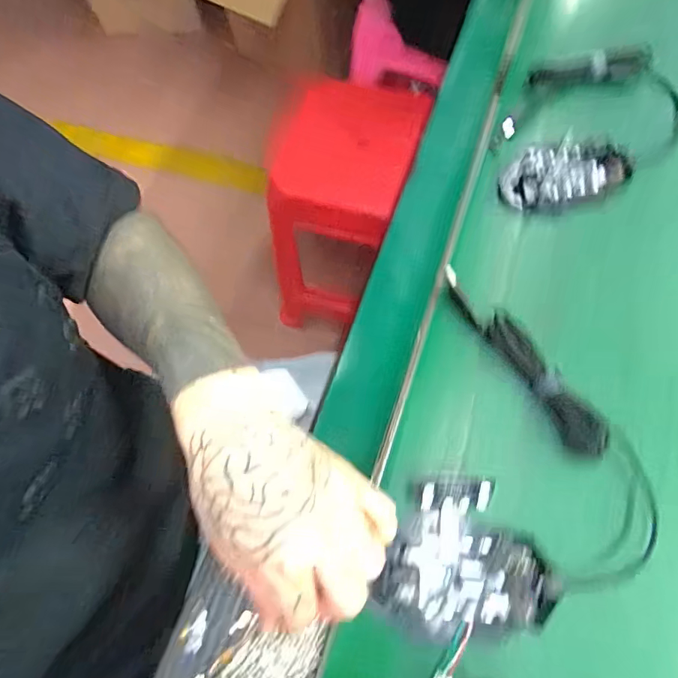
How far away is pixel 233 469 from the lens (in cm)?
21.6

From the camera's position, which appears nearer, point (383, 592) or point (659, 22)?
point (383, 592)

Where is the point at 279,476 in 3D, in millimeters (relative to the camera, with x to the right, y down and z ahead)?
(-30, 69, 216)

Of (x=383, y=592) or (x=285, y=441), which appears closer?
(x=285, y=441)

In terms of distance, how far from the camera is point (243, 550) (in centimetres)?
20.4

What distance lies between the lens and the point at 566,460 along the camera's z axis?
31.2cm

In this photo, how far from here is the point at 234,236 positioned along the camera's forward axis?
1.45 meters

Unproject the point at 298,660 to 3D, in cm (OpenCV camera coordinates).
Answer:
(-2.4, 19.0, 25.3)

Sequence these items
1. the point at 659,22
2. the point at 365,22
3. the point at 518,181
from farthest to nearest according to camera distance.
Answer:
the point at 659,22, the point at 365,22, the point at 518,181

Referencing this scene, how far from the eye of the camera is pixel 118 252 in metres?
0.31

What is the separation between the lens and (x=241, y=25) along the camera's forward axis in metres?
1.48

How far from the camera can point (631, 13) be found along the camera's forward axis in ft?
4.05

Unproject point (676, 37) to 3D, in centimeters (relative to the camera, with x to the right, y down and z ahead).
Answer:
(94.5, -84.4, 122.3)

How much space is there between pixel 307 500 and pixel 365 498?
1.63 inches

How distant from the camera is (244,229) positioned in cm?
142.1

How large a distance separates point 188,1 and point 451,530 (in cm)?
194.8

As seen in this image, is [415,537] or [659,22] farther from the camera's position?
[659,22]

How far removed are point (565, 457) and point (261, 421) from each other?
226mm

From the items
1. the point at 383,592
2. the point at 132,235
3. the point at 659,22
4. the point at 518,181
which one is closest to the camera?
the point at 383,592

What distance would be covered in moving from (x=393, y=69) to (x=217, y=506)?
1.14 metres

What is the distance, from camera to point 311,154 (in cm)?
191.0

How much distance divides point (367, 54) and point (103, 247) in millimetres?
1030

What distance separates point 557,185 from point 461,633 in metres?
0.36
